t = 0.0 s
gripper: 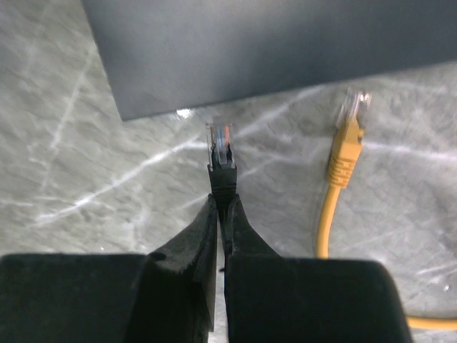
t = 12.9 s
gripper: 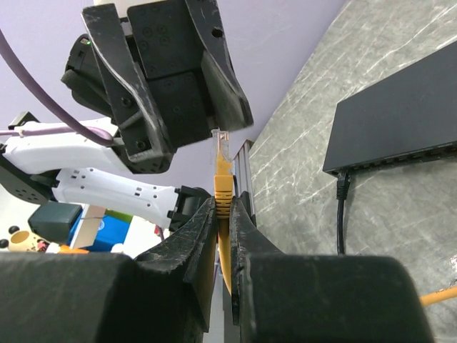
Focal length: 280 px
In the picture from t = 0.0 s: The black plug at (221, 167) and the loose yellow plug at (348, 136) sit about six centimetres from each other.
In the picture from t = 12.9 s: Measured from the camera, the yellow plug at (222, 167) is fourteen centimetres away.
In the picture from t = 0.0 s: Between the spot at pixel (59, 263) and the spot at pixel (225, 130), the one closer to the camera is the spot at pixel (59, 263).
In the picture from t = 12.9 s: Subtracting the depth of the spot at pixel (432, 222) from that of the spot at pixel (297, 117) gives thirty-one centimetres.
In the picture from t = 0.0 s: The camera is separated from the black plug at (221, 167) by thirteen centimetres.
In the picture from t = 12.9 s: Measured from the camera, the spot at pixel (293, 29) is sixty centimetres away.
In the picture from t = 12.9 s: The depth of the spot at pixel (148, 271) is four centimetres.
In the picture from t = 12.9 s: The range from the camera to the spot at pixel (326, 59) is fifty-one centimetres.
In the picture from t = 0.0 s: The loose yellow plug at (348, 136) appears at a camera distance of twelve centimetres.
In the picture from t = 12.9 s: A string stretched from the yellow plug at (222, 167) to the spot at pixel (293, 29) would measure fifty-seven centimetres.
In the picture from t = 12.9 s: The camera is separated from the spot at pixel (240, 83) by sixty-seven centimetres.
